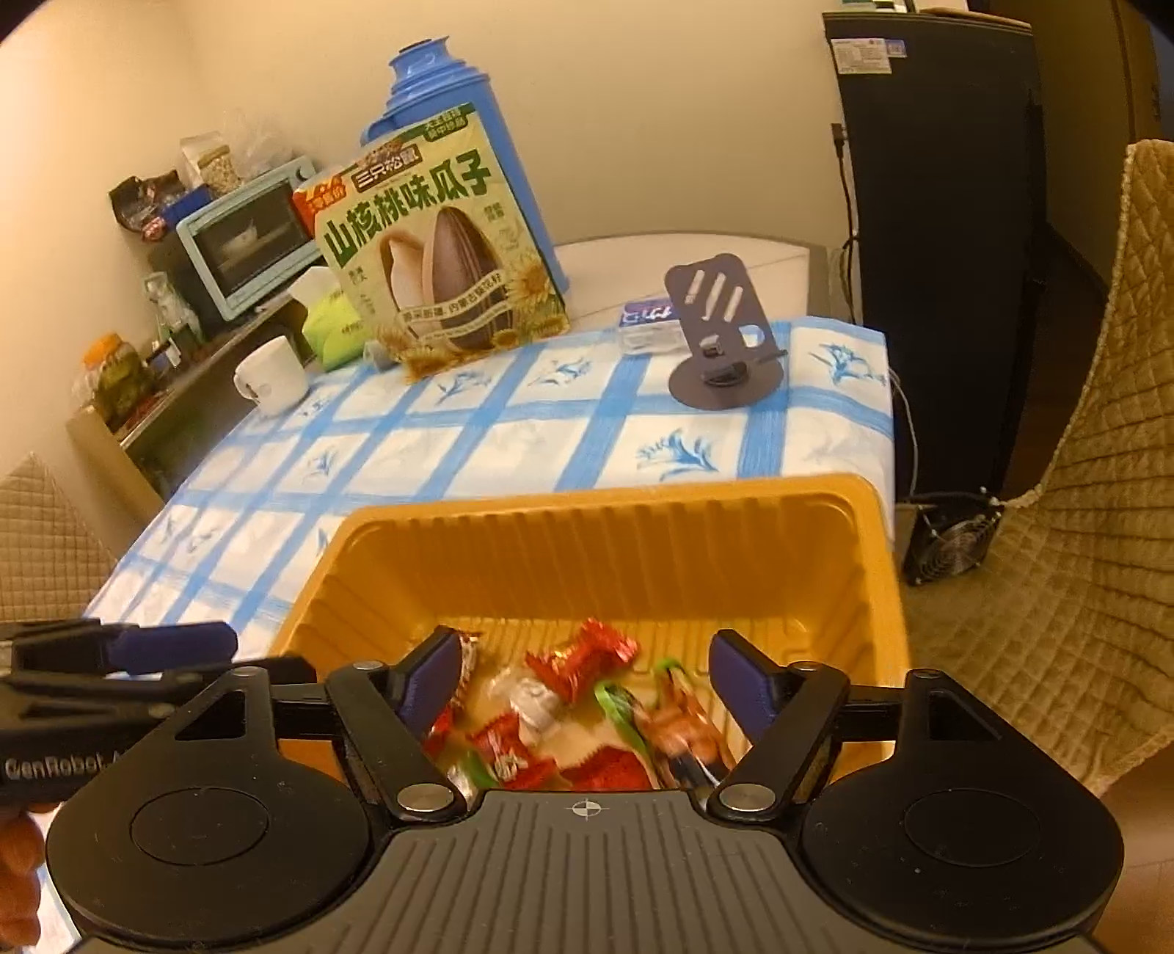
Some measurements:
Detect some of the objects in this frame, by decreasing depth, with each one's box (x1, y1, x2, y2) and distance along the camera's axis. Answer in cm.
- glass jar: [197, 145, 243, 197], 95.4 cm
- green tissue pack: [302, 288, 371, 371], 67.6 cm
- white mug: [233, 336, 308, 416], 62.3 cm
- sunflower seed bag: [294, 104, 569, 378], 46.0 cm
- black refrigerator: [824, 12, 1046, 494], 45.8 cm
- small blue white box: [618, 298, 688, 354], 44.4 cm
- blue thermos: [360, 37, 569, 293], 44.0 cm
- red wrapped candy: [525, 619, 638, 704], 25.0 cm
- yellow plastic bin: [274, 475, 908, 757], 23.0 cm
- red wrapped candy: [469, 710, 558, 790], 22.2 cm
- green orange candy wrapper: [594, 659, 734, 789], 19.0 cm
- red wrapped candy: [561, 746, 652, 792], 18.5 cm

